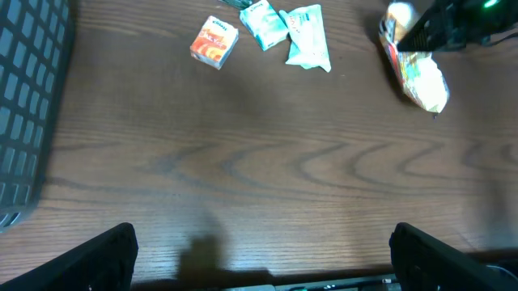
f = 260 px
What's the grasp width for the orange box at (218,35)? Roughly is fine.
6 cm

